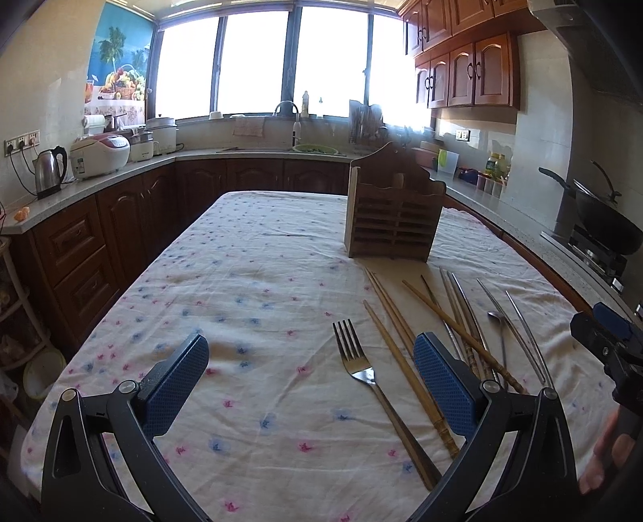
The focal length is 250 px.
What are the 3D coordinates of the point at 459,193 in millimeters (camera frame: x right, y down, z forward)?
(561, -261, 778)

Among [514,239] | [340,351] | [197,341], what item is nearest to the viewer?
[197,341]

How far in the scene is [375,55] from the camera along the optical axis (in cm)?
153.0

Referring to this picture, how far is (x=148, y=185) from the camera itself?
1089mm

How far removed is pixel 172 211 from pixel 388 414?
160.4 cm

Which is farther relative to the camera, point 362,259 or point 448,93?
point 448,93

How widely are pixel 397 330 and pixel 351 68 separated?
2224 millimetres

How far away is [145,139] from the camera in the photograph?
1.182 metres

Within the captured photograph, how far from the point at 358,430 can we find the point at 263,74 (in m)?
2.333

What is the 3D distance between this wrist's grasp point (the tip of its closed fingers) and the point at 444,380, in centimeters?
7.5

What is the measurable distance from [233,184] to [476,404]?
1540 mm

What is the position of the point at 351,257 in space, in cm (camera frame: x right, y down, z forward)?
(6.7, -0.9, 38.6)

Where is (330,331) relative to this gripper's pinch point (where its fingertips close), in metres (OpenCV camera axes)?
(0.022, 0.033, 0.110)

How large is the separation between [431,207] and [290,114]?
174.1 centimetres

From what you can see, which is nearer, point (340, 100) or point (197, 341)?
point (197, 341)

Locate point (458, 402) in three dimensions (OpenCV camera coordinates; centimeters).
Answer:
(5.0, 4.6, 6.2)

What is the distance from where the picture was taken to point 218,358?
197 mm

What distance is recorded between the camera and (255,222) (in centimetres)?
48.2

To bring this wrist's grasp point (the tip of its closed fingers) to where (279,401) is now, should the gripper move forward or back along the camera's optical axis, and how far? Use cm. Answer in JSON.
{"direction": "forward", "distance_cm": 3.7}

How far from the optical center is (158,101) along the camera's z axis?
5.433 feet

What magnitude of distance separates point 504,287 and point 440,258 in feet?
0.445

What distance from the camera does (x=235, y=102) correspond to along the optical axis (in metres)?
1.763

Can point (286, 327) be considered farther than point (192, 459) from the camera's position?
Yes

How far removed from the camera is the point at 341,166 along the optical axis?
136.2 cm

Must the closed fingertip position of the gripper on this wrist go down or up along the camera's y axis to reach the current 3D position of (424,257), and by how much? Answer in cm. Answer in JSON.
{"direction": "up", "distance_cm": 4.6}

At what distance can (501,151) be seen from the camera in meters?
1.013

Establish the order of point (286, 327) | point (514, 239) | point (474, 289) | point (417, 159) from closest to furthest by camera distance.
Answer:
1. point (286, 327)
2. point (474, 289)
3. point (514, 239)
4. point (417, 159)
